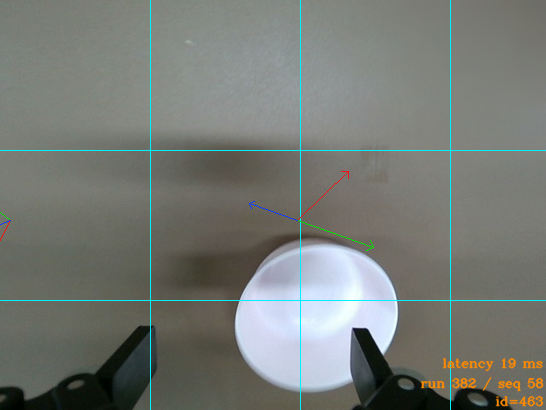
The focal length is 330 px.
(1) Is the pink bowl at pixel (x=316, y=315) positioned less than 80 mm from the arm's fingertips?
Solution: no
